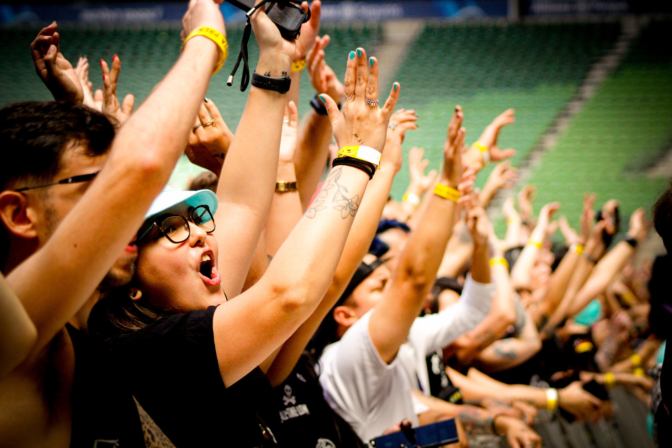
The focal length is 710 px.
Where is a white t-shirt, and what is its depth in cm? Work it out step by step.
Position in the image: (392, 381)
Edge pixels: (334, 410), (493, 286)
Size in the image = √((493 − 334)² + (410 − 286)²) = 202 px
Actual size ≈ 44.2 cm
Distance from the camera = focal length × actual size / size in the image = 710 × 44.2 / 202 = 155.4 cm
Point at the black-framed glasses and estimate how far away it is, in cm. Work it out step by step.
Position in the image: (64, 181)
Edge pixels: (15, 191), (97, 175)
Size in the image = √((97 − 15)² + (191 − 175)²) = 84 px
Actual size ≈ 10.6 cm
Distance from the camera = focal length × actual size / size in the image = 710 × 10.6 / 84 = 89.6 cm
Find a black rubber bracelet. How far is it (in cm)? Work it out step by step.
Position in the image: (356, 164)
Edge pixels: (334, 159), (375, 170)
Size in the image = √((375 − 334)² + (170 − 159)²) = 42 px
Actual size ≈ 6.1 cm
Distance from the camera = focal length × actual size / size in the image = 710 × 6.1 / 42 = 103.1 cm
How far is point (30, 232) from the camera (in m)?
0.86
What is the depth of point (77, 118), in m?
0.93
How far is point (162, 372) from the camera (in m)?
0.95
